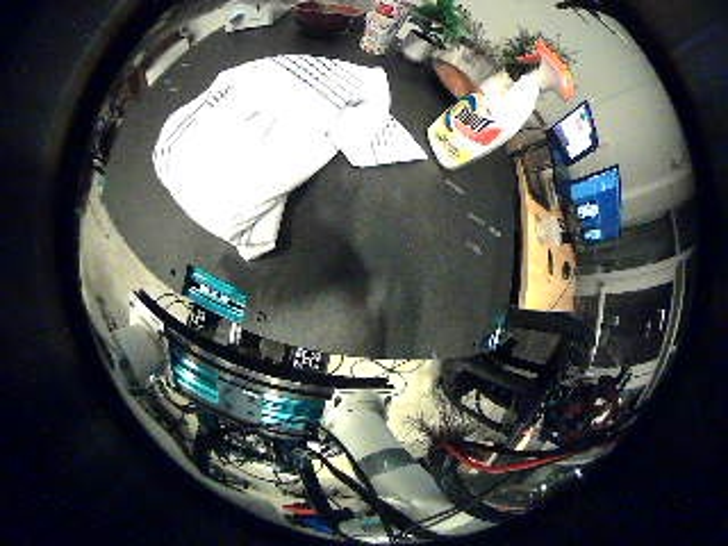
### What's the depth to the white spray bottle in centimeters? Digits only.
21.4

